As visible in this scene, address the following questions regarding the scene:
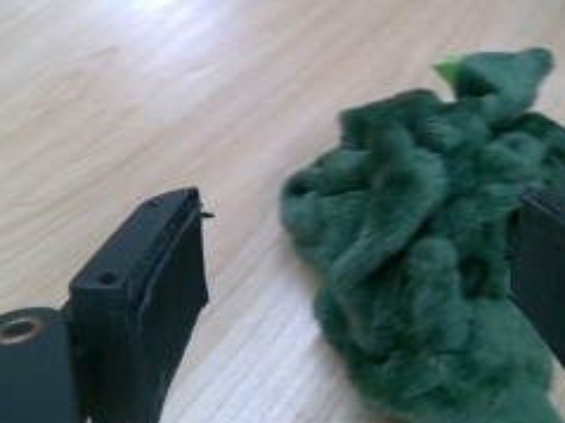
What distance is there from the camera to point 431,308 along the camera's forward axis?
15.4 cm

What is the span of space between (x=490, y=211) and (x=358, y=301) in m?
0.052

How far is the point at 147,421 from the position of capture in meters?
0.076

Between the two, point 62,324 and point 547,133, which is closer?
point 62,324

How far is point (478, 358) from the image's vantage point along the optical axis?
0.158 metres

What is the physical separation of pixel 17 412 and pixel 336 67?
0.880ft

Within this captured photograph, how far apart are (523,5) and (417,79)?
9.9cm

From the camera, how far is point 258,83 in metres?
0.291

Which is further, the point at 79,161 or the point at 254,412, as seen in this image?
the point at 79,161

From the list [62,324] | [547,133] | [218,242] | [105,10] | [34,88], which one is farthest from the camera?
[105,10]

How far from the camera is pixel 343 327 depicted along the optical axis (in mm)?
186

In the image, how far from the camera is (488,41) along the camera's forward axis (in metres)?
0.301

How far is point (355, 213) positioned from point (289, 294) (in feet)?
0.165

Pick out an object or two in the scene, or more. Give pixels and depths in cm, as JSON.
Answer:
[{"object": "plush", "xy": [431, 265], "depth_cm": 15.4}]

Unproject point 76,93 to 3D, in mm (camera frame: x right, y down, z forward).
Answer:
(-115, -67, 292)

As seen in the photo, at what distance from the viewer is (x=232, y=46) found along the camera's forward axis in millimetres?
306

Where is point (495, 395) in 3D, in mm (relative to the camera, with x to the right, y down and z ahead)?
(66, 57, 158)

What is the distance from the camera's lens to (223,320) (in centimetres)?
22.3
